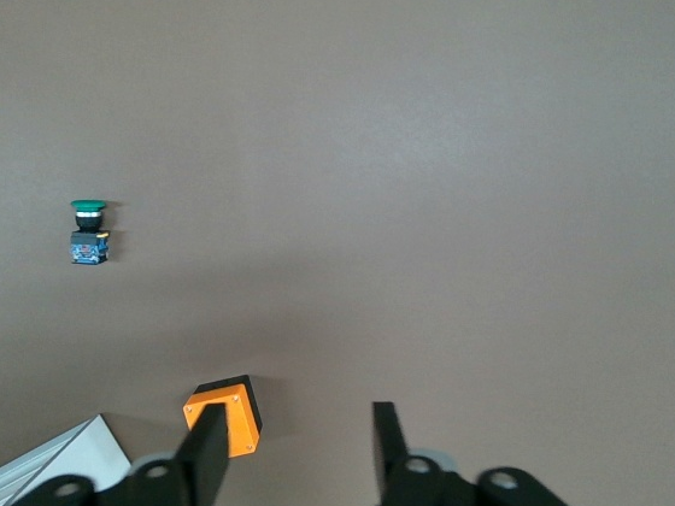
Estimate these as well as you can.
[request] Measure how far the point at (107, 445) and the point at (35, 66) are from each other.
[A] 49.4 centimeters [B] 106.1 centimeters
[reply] [A]
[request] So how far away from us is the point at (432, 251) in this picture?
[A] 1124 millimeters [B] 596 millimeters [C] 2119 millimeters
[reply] [B]
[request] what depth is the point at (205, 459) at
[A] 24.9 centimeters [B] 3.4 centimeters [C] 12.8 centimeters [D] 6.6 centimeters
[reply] [C]
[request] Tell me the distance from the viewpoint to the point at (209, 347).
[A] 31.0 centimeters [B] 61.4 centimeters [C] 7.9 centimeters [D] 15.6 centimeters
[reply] [B]
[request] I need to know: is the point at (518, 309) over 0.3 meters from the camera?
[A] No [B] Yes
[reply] [B]
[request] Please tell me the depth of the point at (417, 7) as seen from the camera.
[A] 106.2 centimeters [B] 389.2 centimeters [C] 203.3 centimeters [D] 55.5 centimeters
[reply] [D]
